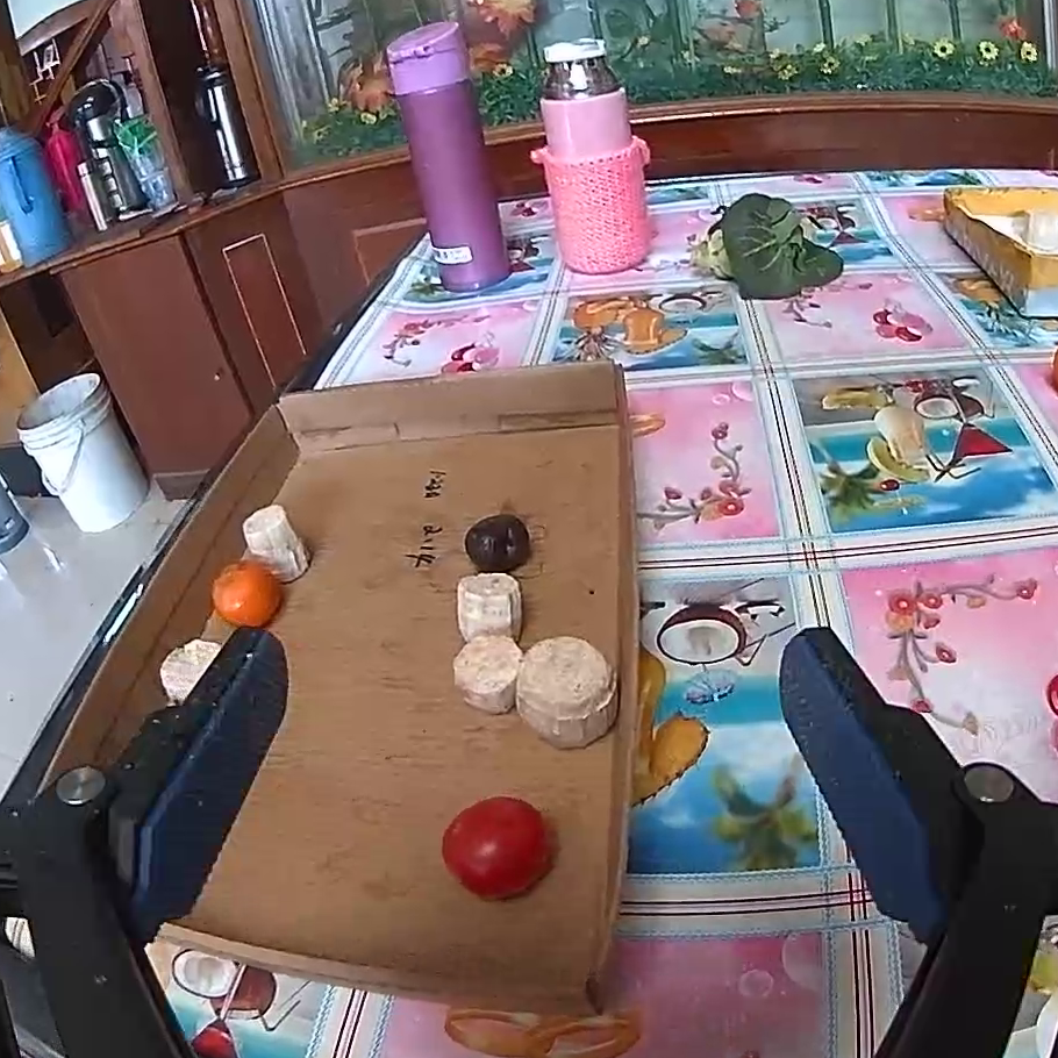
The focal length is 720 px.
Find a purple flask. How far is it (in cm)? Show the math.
Position in the image: (445, 170)
Edges: (412, 166), (485, 150)
Span in pixels = √((485 - 412)² + (166 - 150)²) = 75 px
Actual span ≈ 6.0 cm
Depth = focal length · actual span / span in pixels = 720 · 6.0 / 75 = 57.6 cm
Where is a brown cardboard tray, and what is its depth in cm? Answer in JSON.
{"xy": [350, 831], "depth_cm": 21.0}
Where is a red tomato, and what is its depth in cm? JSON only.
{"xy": [498, 844], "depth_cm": 17.7}
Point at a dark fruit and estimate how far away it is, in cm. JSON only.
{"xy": [498, 542], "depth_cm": 29.6}
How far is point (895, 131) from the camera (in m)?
1.204
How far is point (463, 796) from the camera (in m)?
0.216
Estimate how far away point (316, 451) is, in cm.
41.5
